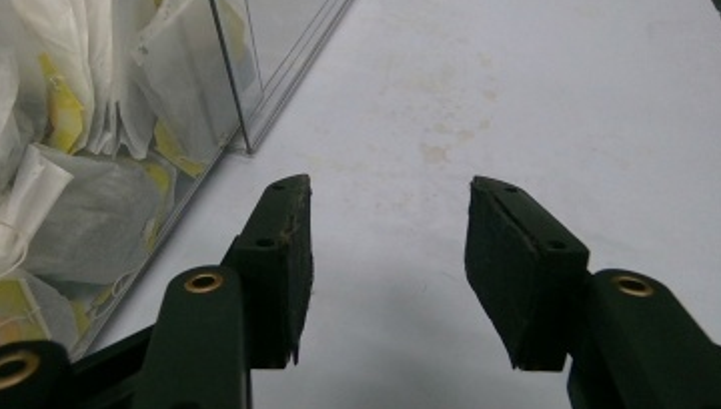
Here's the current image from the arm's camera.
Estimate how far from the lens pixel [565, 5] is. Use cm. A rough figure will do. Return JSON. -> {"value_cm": 26}
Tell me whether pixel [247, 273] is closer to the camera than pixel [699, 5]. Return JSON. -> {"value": true}
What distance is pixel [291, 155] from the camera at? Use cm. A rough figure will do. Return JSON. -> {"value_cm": 18}
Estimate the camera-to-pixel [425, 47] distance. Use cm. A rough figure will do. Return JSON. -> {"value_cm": 23}
